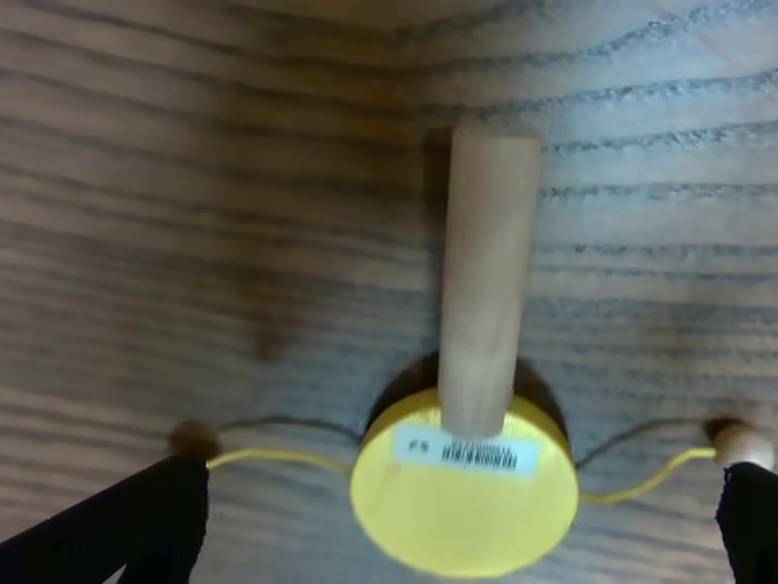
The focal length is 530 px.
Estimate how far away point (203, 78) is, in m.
0.096
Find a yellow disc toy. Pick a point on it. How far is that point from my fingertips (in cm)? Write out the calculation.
Where the fingertips would meet: pixel (461, 480), depth ≈ 9.5 cm
Yellow disc toy: pixel (464, 485), depth ≈ 11.3 cm
Ahead = object depth - fingertip depth = 11.3 - 9.5 = 1.8 cm
Right of the fingertips ≈ 0.0 cm
Down from the fingertips ≈ 0.7 cm
Total distance = sqrt(ahead^2 + right^2 + down^2) = sqrt(1.8^2 + 0.0^2 + 0.7^2) = 1.9 cm
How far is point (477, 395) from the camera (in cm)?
10.0
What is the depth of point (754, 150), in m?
0.098
